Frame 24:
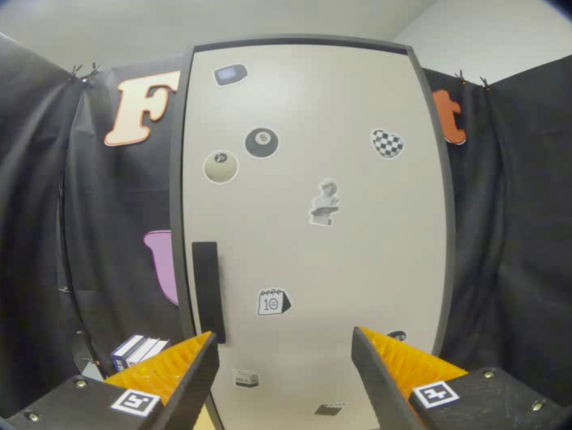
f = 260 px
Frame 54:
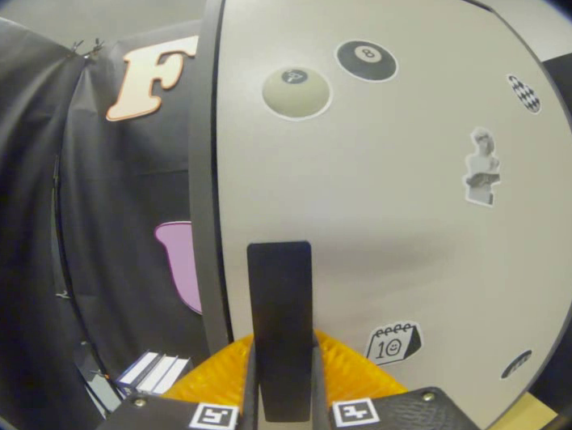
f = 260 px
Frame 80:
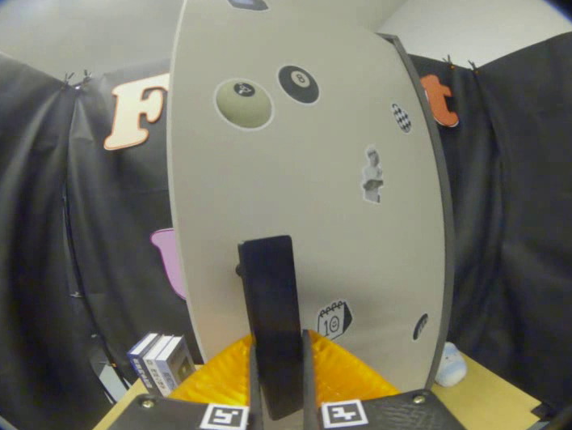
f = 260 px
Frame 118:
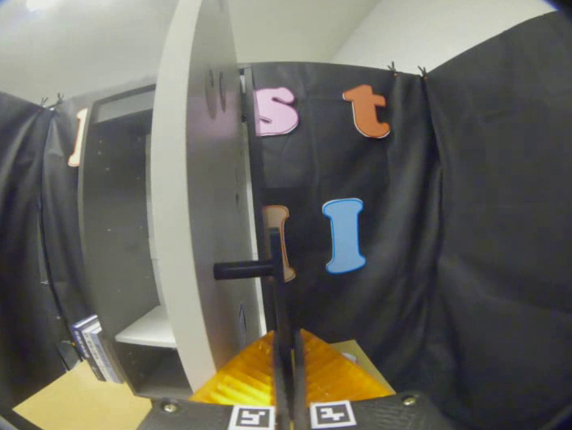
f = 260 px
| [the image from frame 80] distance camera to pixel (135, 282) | 0.76 m |
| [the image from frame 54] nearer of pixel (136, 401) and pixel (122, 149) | pixel (136, 401) |
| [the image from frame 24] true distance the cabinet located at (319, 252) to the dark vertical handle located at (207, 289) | 0.15 m |
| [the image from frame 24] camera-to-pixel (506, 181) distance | 0.89 m |
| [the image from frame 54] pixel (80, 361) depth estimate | 0.51 m |
